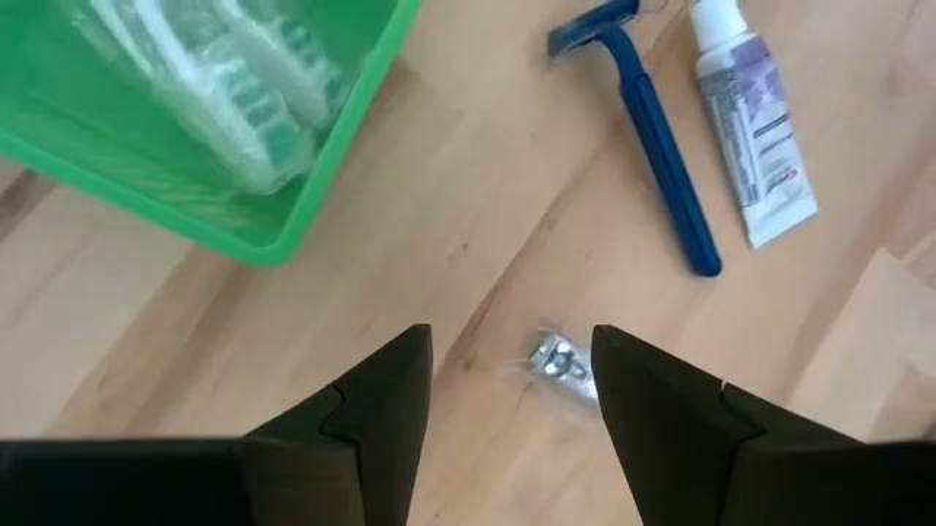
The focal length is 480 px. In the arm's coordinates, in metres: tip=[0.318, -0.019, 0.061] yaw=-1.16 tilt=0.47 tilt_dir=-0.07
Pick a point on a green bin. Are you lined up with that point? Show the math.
Green bin: pixel (89, 130)
Going straight down, the gripper lands at: (457, 330)
Error right in the picture ≈ -0.121 m
Error up in the picture ≈ 0.065 m
Picture right, in the arm's axes = (cos(yaw), sin(yaw)) = (cos(-1.16), sin(-1.16)) = (0.399, -0.917)
Picture up, in the arm's axes = (-sin(yaw), cos(yaw)) = (0.917, 0.399)
Move = error right * picture right + error up * picture up = -0.121 * (0.399, -0.917) + 0.065 * (0.917, 0.399) = (0.011, 0.137) m
New position = tip + move = (0.318, -0.019) + (0.011, 0.137) = (0.329, 0.118) m
Distance to move = sqrt(0.011^2 + 0.137^2) = 0.137 m
Lined up (within 0.02 m)? 0.137 >= 0.02, so no
